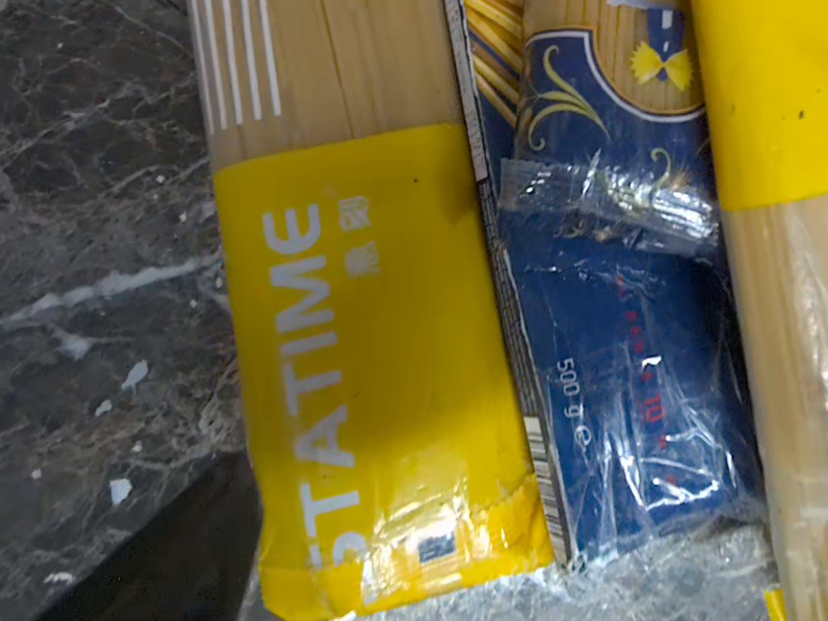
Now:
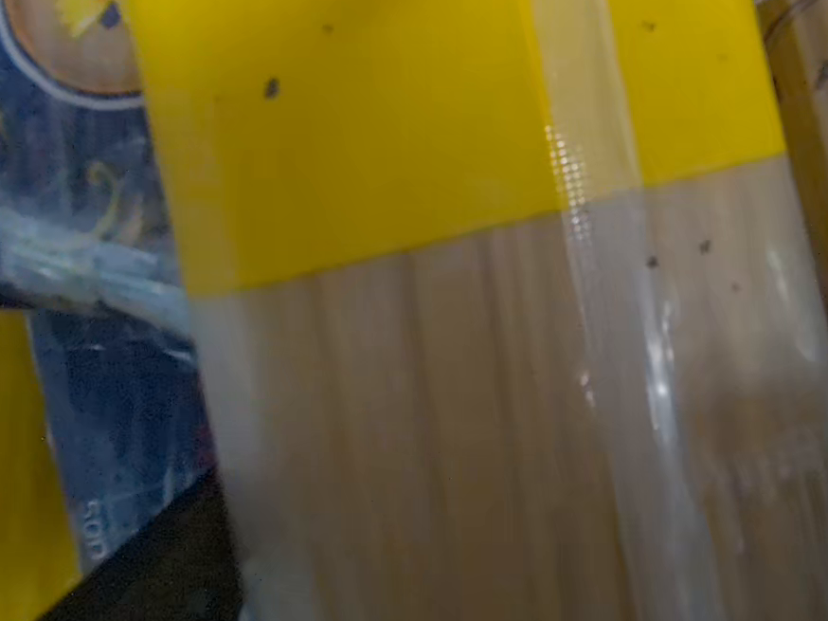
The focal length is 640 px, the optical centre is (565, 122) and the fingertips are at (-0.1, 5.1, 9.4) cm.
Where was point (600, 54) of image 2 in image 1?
out of view
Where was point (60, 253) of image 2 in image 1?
[634, 195]
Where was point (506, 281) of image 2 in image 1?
out of view
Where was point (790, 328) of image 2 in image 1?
out of view
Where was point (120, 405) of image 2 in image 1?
[581, 303]
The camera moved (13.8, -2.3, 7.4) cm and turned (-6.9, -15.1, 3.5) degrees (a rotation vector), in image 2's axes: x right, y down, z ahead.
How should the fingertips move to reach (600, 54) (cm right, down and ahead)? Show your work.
Same point in image 1: out of view, so can't triangulate
Depth by eye ≈ 7.8 cm
Right of the camera = (x - centre x) × depth / focal length = (600 - 565) × 7.8 / 640 = 0.4 cm
Down from the camera = (y - centre y) × depth / focal length = (54 - 122) × 7.8 / 640 = -0.8 cm
From the fingertips = (right, down, depth) - fingertips = (0.4, -0.8, 7.8) - (-0.1, 5.1, 9.4) = (0.5, -5.9, -1.6) cm
Would the fingertips close on that exact spot? no
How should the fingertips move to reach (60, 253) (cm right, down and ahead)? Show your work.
Same point in image 1: (634, 195)
Lens distortion: small
Without the rotation = (634, 195) rotated by (6.9, 15.1, -3.5) degrees = (815, 109)
Shift in x = 815 - 60 = 755 px
Pixels from centre = 815 - 565 = 250 px
Depth = (focal length × move right - pixels from centre × move ahead) / shift = (640 × 13.8 - 250 × 7.4) / 755 = (8832 - 1850) / 755 = 6982 / 755 = 9.2 cm
Right of the camera = (x - centre x) × depth / focal length = (60 - 565) × 9.2 / 640 = -7.3 cm
Down from the camera = (y - centre y) × depth / focal length = (253 - 122) × 9.2 / 640 = 1.9 cm
From the fingertips = (right, down, depth) - fingertips = (-7.3, 1.9, 9.2) - (-0.1, 5.1, 9.4) = (-7.2, -3.2, -0.2) cm
Would the fingertips close on that exact spot? no
